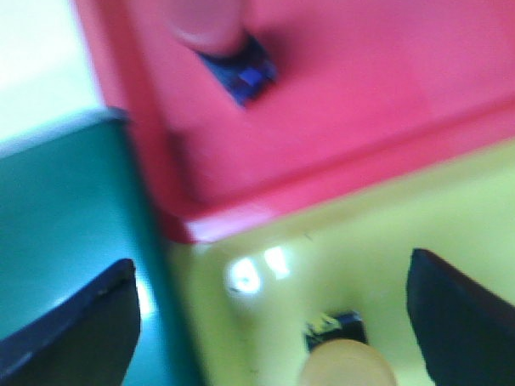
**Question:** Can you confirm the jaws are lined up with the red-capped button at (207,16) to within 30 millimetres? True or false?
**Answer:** False.

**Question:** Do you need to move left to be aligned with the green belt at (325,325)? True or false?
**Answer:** False.

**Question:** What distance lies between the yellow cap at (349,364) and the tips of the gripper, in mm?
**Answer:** Approx. 58 millimetres.

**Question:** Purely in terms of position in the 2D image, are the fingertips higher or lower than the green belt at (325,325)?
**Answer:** Higher.

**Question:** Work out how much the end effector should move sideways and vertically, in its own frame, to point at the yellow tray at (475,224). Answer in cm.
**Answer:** Right: 10.8 centimetres; down: 3.3 centimetres.

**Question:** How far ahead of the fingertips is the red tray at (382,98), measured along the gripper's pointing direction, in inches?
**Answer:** Approx. 5.4 inches.

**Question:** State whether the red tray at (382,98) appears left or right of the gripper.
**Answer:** Right.

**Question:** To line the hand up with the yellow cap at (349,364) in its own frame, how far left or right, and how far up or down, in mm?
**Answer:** Right: 27 millimetres; down: 48 millimetres.

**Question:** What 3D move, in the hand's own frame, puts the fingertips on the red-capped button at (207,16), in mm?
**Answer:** Left: 27 millimetres; up: 71 millimetres; forward: 86 millimetres.

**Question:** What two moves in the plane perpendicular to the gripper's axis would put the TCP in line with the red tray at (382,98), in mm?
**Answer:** Right: 63 millimetres; up: 28 millimetres.

